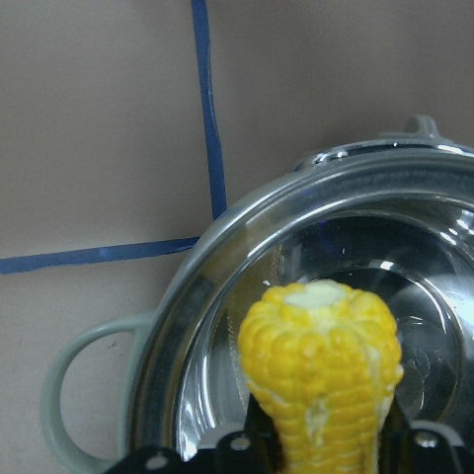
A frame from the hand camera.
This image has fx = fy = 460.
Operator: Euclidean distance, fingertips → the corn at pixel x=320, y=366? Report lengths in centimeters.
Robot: Roughly 4.2cm
